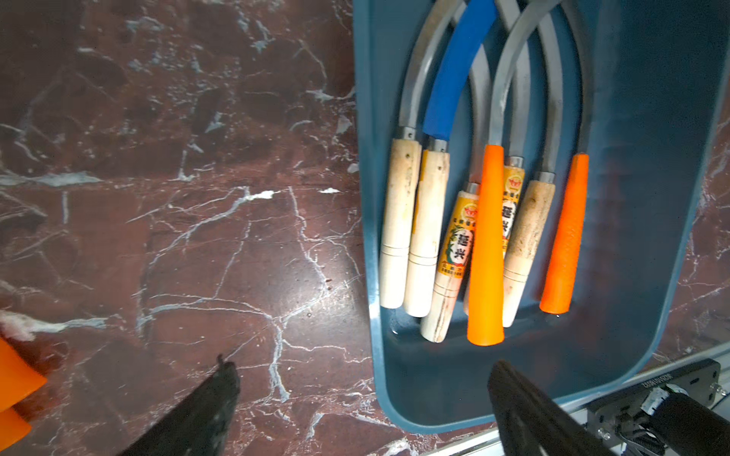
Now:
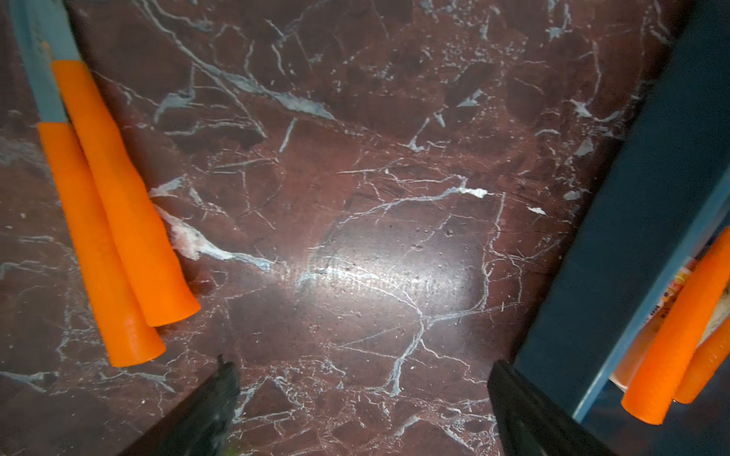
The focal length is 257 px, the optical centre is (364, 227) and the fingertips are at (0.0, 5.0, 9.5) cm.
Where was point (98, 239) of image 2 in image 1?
out of view
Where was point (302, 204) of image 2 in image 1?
[107, 259]
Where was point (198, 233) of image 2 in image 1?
[23, 316]
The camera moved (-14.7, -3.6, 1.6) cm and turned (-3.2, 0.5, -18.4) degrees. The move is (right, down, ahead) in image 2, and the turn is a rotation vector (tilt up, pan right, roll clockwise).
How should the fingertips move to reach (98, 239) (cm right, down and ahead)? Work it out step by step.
Same point in image 1: out of view, so can't triangulate
Estimated depth ≈ 15.6 cm
Right of the camera ≈ -16.3 cm
Down from the camera ≈ 0.7 cm
From the fingertips = (right, down, depth) - fingertips = (-16.3, 0.7, 15.6) - (0.0, 5.0, 9.5) = (-16.3, -4.3, 6.1) cm
Would the fingertips close on that exact spot? no
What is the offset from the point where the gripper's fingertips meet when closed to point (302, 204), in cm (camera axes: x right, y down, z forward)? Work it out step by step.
Same point in image 1: (107, 259)
Lens distortion: small
Corrected for the turn = (107, 259) rotated by (3.2, -0.5, 18.4) degrees = (107, 161)
Shift in x = 107 - 302 = -195 px
Pixels from centre = 107 - 364 = -257 px
Depth = (focal length × move right - pixels from centre × move ahead) / shift = (257 × (-14.7) - (-257) × 1.6) / (-195) = (-3777.9 - (-411.2)) / (-195) = -3366.7 / (-195) = 17.3 cm
Right of the camera = (x - centre x) × depth / focal length = (302 - 364) × 17.3 / 257 = -4.2 cm
Down from the camera = (y - centre y) × depth / focal length = (204 - 227) × 17.3 / 257 = -1.5 cm
From the fingertips = (right, down, depth) - fingertips = (-4.2, -1.5, 17.3) - (0.0, 5.0, 9.5) = (-4.2, -6.5, 7.8) cm
Would the fingertips close on that exact spot? no
